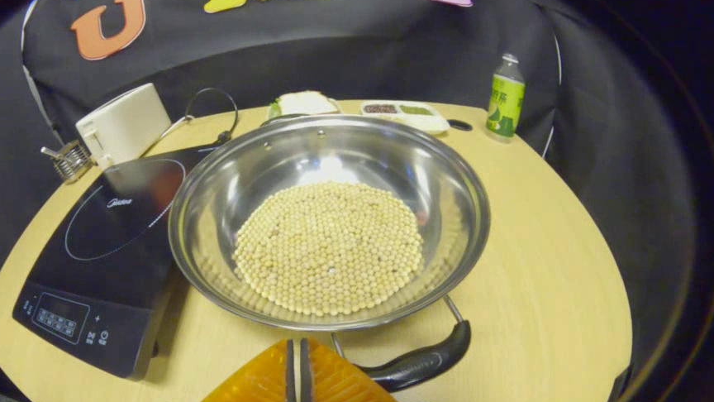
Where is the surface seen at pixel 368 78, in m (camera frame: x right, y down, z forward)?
(0.054, -0.390, 0.676)

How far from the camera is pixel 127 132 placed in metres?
0.377

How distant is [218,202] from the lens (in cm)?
24.3

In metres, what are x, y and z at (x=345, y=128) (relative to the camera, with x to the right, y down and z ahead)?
(-0.011, -0.099, 0.310)

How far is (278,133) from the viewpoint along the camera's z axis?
29.7cm

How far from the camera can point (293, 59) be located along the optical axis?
0.609m

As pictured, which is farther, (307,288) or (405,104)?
(405,104)

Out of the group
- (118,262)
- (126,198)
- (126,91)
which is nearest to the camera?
(118,262)

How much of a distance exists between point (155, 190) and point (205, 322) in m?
0.203

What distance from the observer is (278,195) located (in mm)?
286

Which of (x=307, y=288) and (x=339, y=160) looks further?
(x=339, y=160)

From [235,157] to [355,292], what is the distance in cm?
20.4

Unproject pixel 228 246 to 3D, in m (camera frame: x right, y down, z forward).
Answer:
(-0.120, 0.047, 0.224)

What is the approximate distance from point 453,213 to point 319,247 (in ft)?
0.420

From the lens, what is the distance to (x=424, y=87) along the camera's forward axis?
2.318 ft

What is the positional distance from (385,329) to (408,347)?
0.026 meters

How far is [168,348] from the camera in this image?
15.0 centimetres

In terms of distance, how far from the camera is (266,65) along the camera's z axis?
0.605 metres

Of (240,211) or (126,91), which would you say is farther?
(126,91)

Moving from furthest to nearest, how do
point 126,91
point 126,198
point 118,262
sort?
point 126,91, point 126,198, point 118,262

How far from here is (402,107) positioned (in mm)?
546

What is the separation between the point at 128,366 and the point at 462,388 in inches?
10.12

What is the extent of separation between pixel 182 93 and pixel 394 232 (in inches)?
29.29
